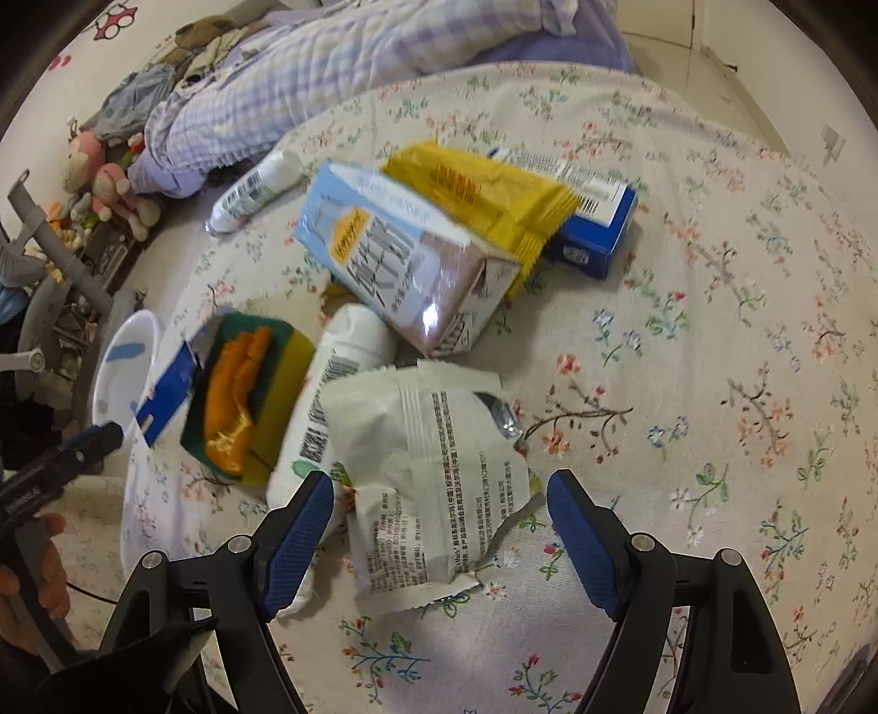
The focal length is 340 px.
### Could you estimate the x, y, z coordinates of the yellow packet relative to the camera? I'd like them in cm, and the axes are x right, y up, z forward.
[3.3, 7.9, 13.3]

